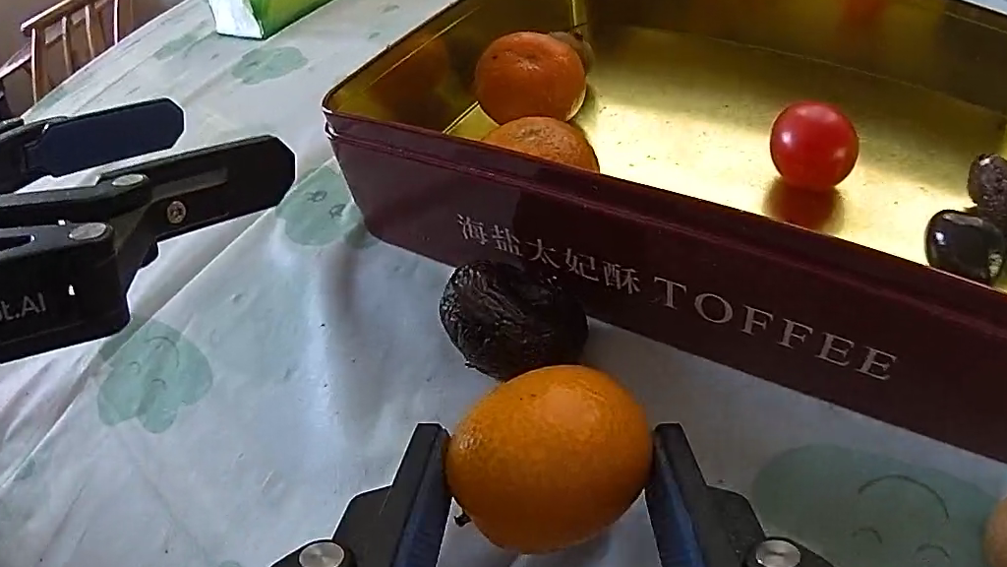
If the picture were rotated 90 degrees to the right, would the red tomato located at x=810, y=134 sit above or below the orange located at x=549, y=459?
Below
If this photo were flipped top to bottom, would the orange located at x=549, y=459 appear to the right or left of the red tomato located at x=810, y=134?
Left
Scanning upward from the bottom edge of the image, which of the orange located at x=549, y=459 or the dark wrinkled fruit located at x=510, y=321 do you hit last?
The dark wrinkled fruit
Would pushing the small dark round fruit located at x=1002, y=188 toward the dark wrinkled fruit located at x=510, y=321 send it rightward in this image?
No
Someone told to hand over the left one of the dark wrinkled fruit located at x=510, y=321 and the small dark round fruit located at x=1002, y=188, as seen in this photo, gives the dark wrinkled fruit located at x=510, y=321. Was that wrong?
No
